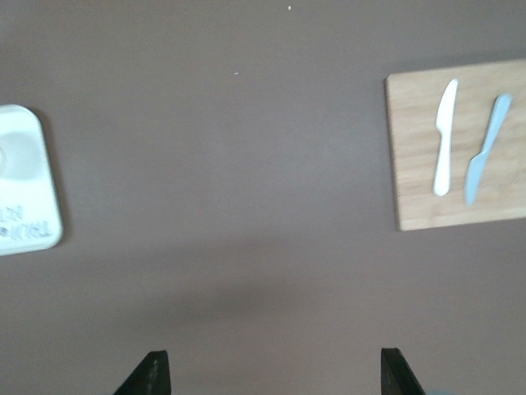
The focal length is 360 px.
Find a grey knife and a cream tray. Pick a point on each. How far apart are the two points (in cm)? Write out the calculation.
Grey knife: pixel (485, 149), depth ~ 55.3 cm
Cream tray: pixel (27, 187), depth ~ 55.9 cm
Offset across the image ~ 71.9 cm
Depth offset = 55.9 - 55.3 = 0.6 cm
Distance = sqrt(offset across the image**2 + depth offset**2) = sqrt(71.9**2 + 0.6**2) = 71.9 cm
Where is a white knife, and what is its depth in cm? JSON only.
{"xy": [445, 138], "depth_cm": 55.1}
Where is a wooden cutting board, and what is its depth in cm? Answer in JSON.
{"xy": [493, 199], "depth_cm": 56.3}
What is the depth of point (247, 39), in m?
0.544
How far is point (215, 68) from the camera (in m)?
0.547
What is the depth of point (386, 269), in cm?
58.1
